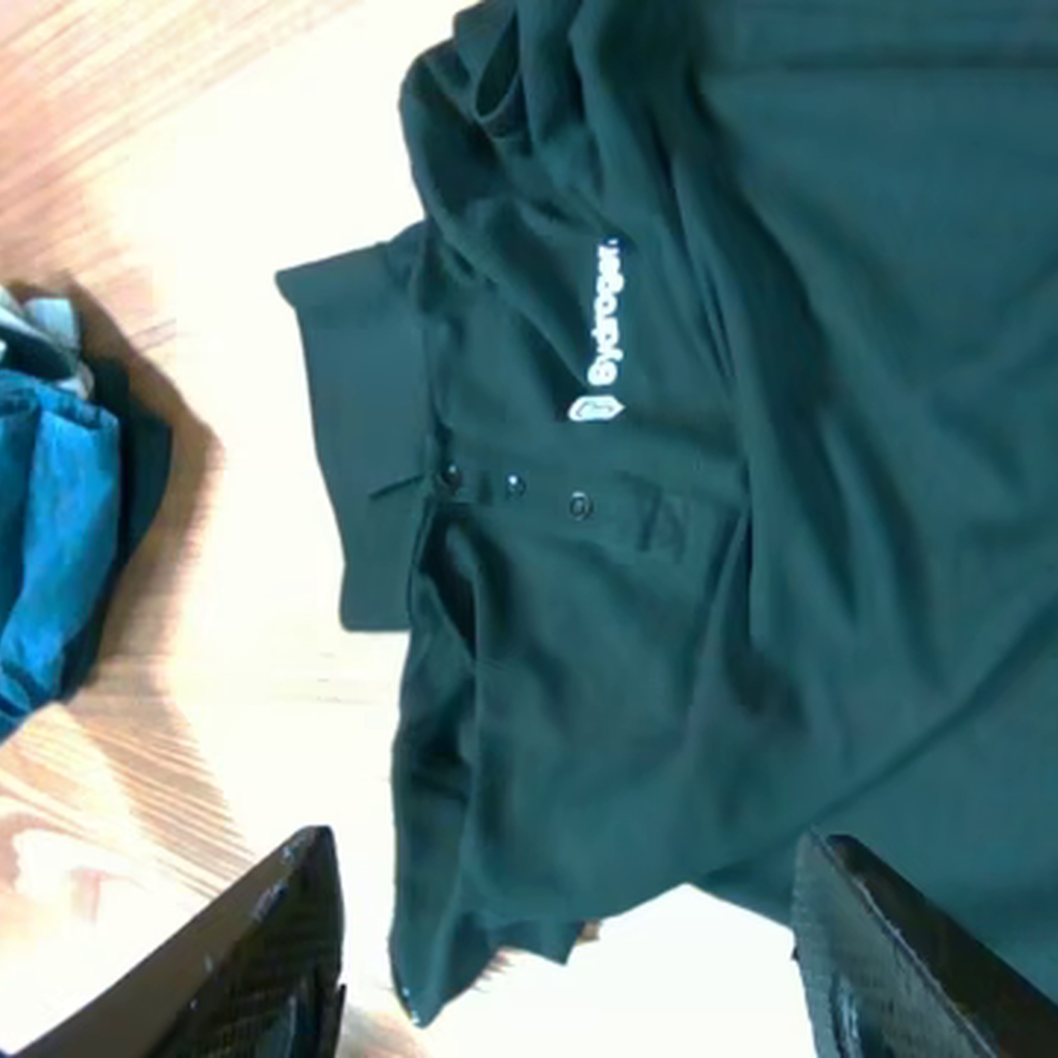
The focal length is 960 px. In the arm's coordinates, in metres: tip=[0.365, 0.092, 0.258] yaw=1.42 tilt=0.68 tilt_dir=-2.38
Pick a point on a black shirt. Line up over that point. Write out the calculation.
Black shirt: at (924, 368)
Spot straight below the gripper: (1021, 613)
Error right in the image ≈ -0.034 m
Error up in the image ≈ 0.084 m
Image right, in the arm's axes = (cos(yaw), sin(yaw)) = (cos(1.42), sin(1.42)) = (0.150, 0.989)
Image up, in the arm's axes = (-sin(yaw), cos(yaw)) = (-0.989, 0.150)
Move = error right × image right + error up × image up = -0.034 × (0.150, 0.989) + 0.084 × (-0.989, 0.150) = (-0.088, -0.021) m
Goal = tip + move = (0.365, 0.092) + (-0.088, -0.021) = (0.277, 0.071) m
Length of the move = √((-0.088)² + (-0.021)²) = 0.090 m
Already lined up (within 0.02 m)? 0.090 ≥ 0.02, so no
